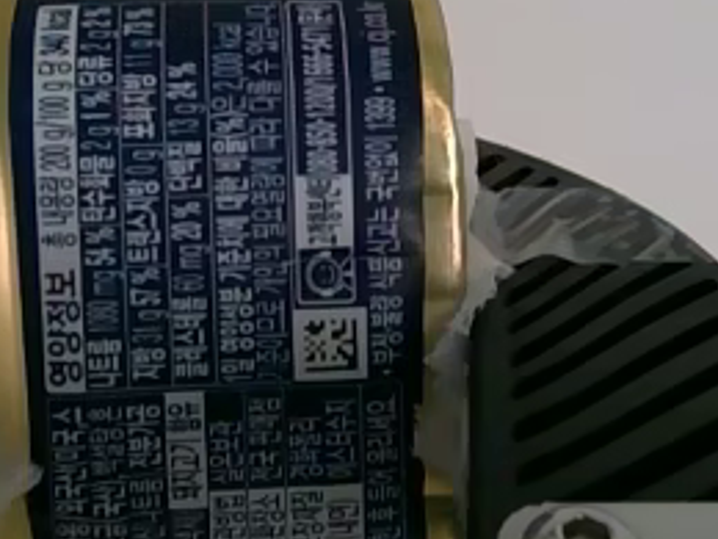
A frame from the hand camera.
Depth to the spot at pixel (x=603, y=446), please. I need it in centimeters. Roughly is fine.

Somewhere near 8 cm.

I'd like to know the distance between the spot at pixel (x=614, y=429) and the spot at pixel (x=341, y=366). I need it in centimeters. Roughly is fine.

It comes to 3 cm.

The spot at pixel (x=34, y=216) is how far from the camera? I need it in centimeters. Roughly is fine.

Estimated at 10 cm.

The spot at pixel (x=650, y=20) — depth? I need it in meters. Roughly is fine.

Approximately 0.62 m.

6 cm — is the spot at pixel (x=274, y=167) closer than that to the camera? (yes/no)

No

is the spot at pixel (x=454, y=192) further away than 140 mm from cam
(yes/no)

No

